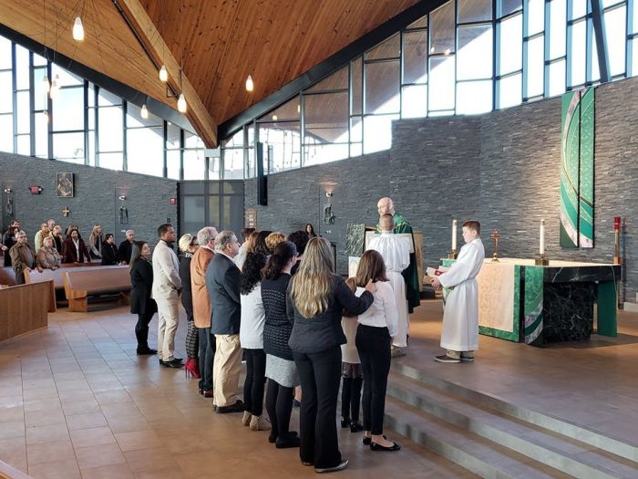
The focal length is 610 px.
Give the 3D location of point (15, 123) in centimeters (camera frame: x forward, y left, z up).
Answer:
(1984, 982, 374)

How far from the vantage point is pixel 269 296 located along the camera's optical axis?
424 cm

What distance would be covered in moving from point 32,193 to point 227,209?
6.60 meters

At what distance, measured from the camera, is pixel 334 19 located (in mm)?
14336

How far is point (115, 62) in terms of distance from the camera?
14898 millimetres

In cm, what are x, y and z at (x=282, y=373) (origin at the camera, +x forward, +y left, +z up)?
(427, 25, -93)

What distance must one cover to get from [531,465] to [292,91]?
14.3 m

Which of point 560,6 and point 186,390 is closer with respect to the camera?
point 186,390

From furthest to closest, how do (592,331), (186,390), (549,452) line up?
(592,331)
(186,390)
(549,452)

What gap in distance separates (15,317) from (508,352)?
6.63 m

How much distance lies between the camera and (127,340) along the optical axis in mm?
8469

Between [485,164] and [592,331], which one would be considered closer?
[592,331]

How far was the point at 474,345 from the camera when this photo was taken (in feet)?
19.4

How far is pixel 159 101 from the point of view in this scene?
17.8 meters

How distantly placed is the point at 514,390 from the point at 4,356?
6000 millimetres

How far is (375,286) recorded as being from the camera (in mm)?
4219

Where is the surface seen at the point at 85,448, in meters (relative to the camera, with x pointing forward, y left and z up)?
(4.43, 1.68, -1.50)

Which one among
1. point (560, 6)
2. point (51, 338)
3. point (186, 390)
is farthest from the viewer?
point (560, 6)

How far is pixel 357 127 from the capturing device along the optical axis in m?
15.5

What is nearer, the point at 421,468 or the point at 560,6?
the point at 421,468

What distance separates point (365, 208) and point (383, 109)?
244 centimetres

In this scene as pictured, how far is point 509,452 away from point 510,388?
957 mm

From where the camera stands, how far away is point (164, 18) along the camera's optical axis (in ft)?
38.8
